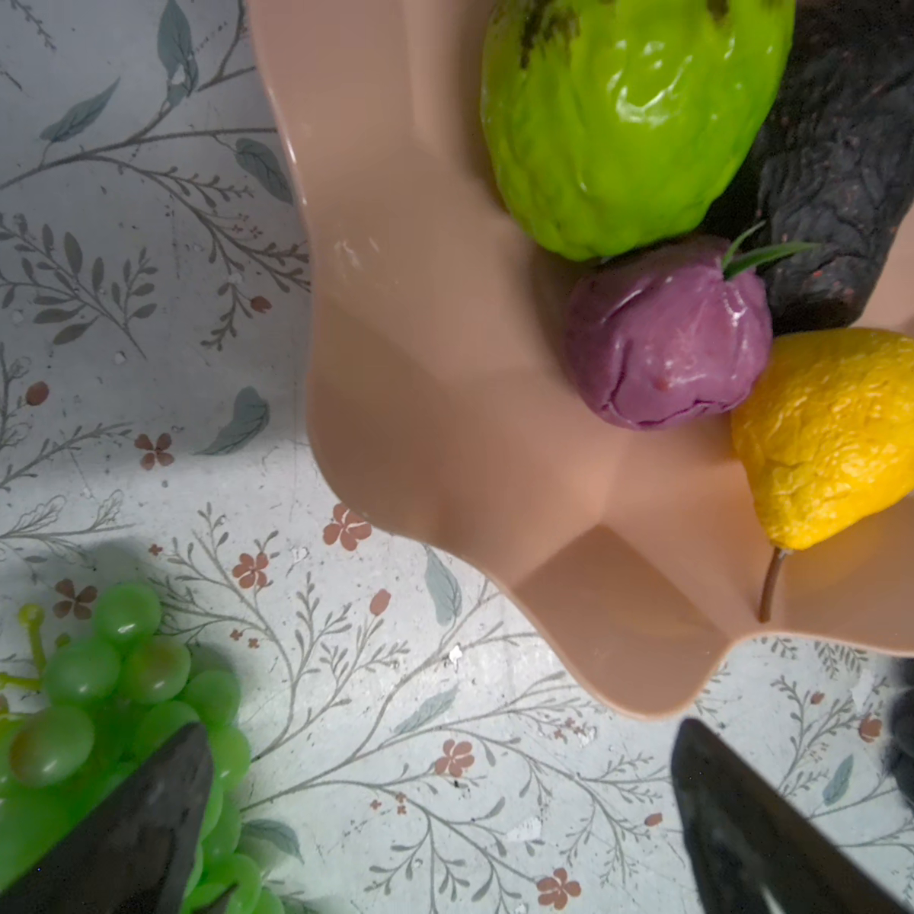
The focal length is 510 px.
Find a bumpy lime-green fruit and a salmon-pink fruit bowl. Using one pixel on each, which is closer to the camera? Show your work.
Bumpy lime-green fruit: at (628, 90), depth ~ 10.9 cm
Salmon-pink fruit bowl: at (608, 522), depth ~ 17.0 cm
Compare the depths: 10.9 < 17.0
Closer: bumpy lime-green fruit
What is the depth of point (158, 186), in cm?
16.3
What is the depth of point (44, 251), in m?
0.161
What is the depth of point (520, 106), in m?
0.118
